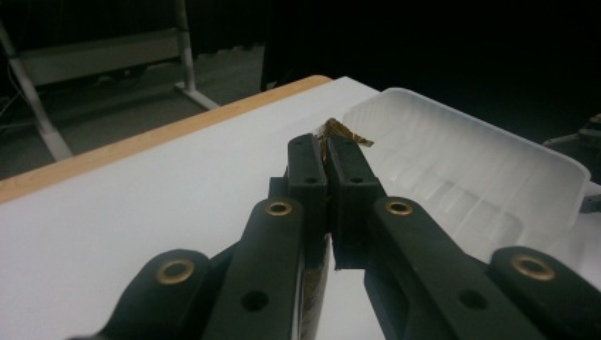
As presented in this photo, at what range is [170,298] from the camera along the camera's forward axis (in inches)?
2.04

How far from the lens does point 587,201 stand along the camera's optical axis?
392 millimetres

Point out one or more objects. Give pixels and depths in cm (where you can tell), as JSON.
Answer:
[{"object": "tub", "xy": [489, 170], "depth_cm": 38.4}, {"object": "pouch", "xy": [345, 132]}]

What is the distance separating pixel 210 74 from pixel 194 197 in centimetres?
216.1

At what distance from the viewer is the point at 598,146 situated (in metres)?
0.363

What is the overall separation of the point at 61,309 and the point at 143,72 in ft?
7.479

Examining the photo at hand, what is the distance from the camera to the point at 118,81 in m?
2.042

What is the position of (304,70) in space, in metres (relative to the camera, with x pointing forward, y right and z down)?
(1.653, 0.018, -0.539)

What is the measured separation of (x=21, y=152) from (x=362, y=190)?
1921mm

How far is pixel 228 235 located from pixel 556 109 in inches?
42.20

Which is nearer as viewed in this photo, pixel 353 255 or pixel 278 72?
pixel 353 255

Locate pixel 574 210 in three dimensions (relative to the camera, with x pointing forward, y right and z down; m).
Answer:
(0.292, 0.262, 0.038)

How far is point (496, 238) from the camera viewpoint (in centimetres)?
35.8

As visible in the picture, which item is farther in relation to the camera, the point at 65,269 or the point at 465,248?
the point at 465,248

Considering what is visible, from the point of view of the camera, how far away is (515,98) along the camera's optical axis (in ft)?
3.246

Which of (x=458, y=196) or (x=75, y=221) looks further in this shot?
(x=458, y=196)

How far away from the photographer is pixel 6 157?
4.638 ft

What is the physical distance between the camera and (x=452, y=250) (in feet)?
0.198
